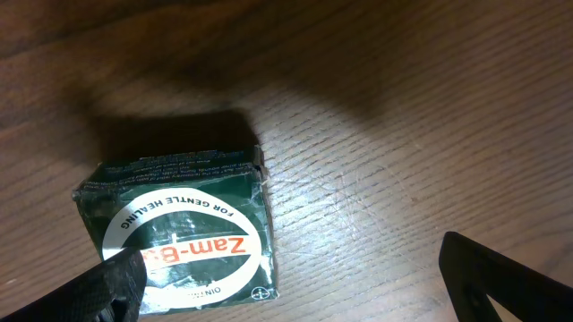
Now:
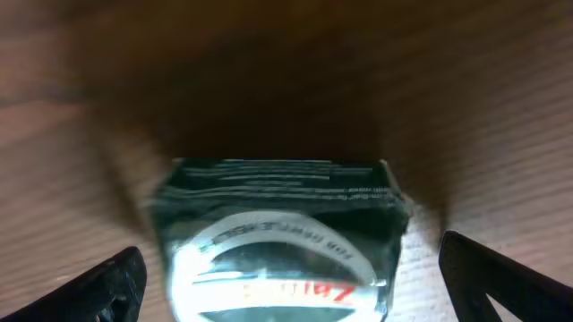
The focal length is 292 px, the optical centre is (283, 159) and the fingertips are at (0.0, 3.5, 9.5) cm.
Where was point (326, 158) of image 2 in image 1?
[213, 149]
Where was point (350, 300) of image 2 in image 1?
[244, 248]
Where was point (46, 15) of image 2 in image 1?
out of view
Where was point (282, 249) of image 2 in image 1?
[183, 216]
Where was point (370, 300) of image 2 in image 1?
[257, 246]
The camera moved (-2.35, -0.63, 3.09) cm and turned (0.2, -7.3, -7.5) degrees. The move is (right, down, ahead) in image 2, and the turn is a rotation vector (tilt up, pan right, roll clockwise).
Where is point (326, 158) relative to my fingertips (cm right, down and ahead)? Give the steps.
Same point in image 1: (213, 149)
Lens distortion: small
With the camera's turn undone = (213, 149) rotated by (-0.2, 7.3, 7.5) degrees = (253, 144)
Disparity in x = 253 - 326 = -73 px
Pixels from centre = 253 - 283 = -30 px
Depth = (focal length * move right - pixels from centre * move ahead) / disparity = (292 * (-2.35) - (-30) * 3.09) / (-73) = (-686.2 - (-92.7)) / (-73) = -593.5 / (-73) = 8.1 cm
Right of the camera = (x - centre x) * depth / focal length = (326 - 283) * 8.1 / 292 = 1.2 cm
Down from the camera = (y - centre y) * depth / focal length = (158 - 159) * 8.1 / 292 = 0.0 cm
From the fingertips = (right, down, depth) - fingertips = (1.2, 0.0, 8.1) - (0.0, 3.5, 9.5) = (1.2, -3.5, -1.4) cm
Between the fingers? no
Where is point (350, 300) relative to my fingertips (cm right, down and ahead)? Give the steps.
Same point in image 1: (244, 248)
Lens distortion: small
With the camera's turn undone = (244, 248) rotated by (-0.2, 7.3, 7.5) degrees = (270, 245)
Disparity in x = 270 - 350 = -80 px
Pixels from centre = 270 - 283 = -13 px
Depth = (focal length * move right - pixels from centre * move ahead) / disparity = (292 * (-2.35) - (-13) * 3.09) / (-80) = (-686.2 - (-40.17)) / (-80) = -646.03 / (-80) = 8.1 cm
Right of the camera = (x - centre x) * depth / focal length = (350 - 283) * 8.1 / 292 = 1.9 cm
Down from the camera = (y - centre y) * depth / focal length = (300 - 159) * 8.1 / 292 = 3.9 cm
From the fingertips = (right, down, depth) - fingertips = (1.9, 3.9, 8.1) - (0.0, 3.5, 9.5) = (1.9, 0.4, -1.4) cm
Between the fingers? yes
